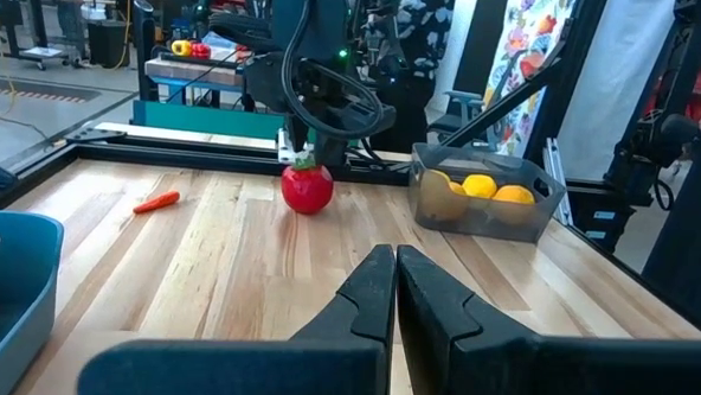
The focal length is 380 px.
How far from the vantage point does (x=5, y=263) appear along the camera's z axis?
0.882ft

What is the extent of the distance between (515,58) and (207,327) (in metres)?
3.66

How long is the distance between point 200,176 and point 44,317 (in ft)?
1.09

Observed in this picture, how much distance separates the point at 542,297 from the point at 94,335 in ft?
1.36

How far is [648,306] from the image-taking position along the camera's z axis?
41.6 cm

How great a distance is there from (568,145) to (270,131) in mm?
2225

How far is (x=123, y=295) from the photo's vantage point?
323 mm

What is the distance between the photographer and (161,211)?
0.46 m

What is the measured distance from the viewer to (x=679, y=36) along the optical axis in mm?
686

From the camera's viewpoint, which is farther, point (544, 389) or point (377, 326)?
point (377, 326)

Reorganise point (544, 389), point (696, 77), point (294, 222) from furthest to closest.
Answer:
point (696, 77) → point (294, 222) → point (544, 389)

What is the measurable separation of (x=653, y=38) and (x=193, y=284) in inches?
115.88

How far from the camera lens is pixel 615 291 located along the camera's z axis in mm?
436

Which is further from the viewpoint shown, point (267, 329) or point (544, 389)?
point (267, 329)

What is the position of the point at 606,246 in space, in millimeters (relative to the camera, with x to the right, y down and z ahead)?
(514, 97, 748)

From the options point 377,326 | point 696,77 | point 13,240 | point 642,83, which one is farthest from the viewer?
point 642,83

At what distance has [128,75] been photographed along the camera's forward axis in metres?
5.28

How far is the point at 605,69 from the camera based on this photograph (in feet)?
8.08

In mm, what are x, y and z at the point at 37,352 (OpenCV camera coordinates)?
(-211, 105, 263)

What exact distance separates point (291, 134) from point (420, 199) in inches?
7.48

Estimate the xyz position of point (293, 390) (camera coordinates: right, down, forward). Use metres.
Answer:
(-0.005, 0.018, 0.035)

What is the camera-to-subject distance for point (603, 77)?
2483 millimetres

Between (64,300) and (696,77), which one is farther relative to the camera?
(696,77)
